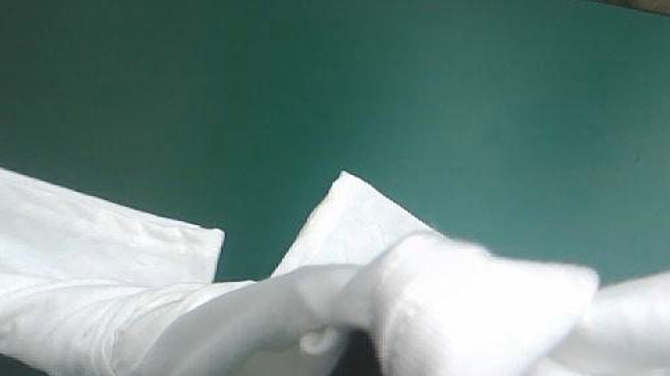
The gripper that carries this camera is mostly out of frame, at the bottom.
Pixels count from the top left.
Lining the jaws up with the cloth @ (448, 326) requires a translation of 1 centimetre to the right and 2 centimetres up.
